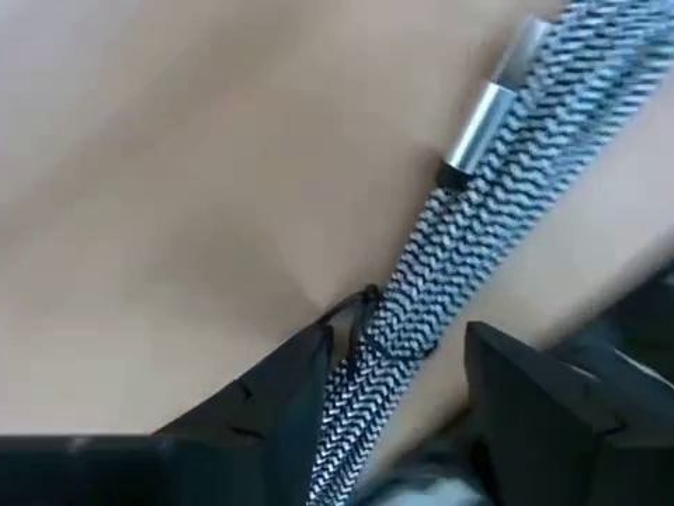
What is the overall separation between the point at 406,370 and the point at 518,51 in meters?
0.067

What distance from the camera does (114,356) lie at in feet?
0.282

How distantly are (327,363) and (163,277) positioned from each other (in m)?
0.041

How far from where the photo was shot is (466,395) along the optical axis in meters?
0.111

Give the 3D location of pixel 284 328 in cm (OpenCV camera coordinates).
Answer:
(-1.0, 1.5, 9.1)

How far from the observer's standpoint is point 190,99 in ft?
0.227

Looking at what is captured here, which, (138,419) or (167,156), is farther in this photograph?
(138,419)

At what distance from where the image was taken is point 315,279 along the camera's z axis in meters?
0.087

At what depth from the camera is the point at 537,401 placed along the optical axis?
0.233ft

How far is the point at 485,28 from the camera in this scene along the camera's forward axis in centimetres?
7.2

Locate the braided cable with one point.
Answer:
[516,183]

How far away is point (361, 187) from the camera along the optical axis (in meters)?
0.080

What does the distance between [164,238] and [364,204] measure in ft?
0.115

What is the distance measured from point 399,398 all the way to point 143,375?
0.056m

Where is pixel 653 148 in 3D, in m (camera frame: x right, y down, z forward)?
(0.064, -0.021, 0.090)

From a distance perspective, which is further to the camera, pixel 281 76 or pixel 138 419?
pixel 138 419

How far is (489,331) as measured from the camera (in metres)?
0.097
